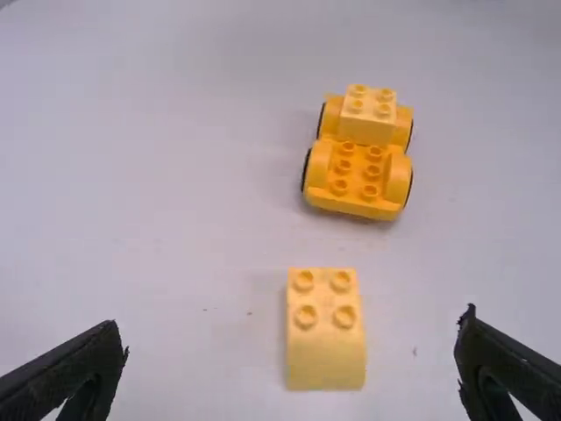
Prompt: How far are you from the wheeled yellow vehicle @ (361, 157)? Measure from the fingertips.
A. 13.6 cm
B. 29.6 cm
Response: A

Prompt: How far sideways, vertically and forward or back is the paler block @ (368, 118) from the tool tip?
A. 4.7 cm to the left, 3.4 cm down and 13.5 cm forward
B. 4.7 cm to the right, 3.4 cm up and 13.5 cm forward
C. 4.7 cm to the right, 3.4 cm down and 13.5 cm forward
D. 4.7 cm to the left, 3.4 cm up and 13.5 cm forward
Response: B

Prompt: How far left or right of the fingertips is the loose yellow block @ (324, 329)?
Response: 1.5 cm to the right

Prompt: What's the approach-axis offset to the loose yellow block @ (324, 329) from the fingertips?
A. 2.2 cm
B. 6.8 cm
C. 3.9 cm
D. 1.2 cm
Response: C

